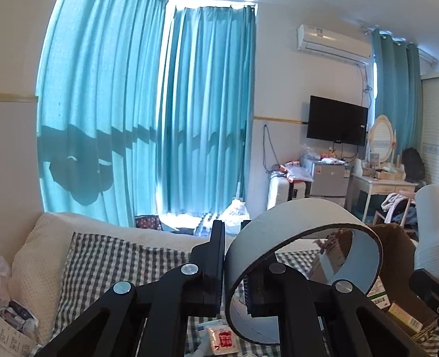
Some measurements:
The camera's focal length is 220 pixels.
Estimate the distance from the camera to the spot at pixel (231, 45).
(A) 3.8 feet
(B) 6.4 feet
(C) 10.9 feet
(B)
What's the straight distance from the spot at pixel (377, 174) over to the spot at pixel (208, 211)?
(A) 3.4 feet
(B) 6.1 feet
(B)
Depth estimate for the spot at pixel (283, 36), please.
(A) 9.2 feet
(B) 4.0 feet
(C) 2.7 feet
(D) 6.1 feet
(D)
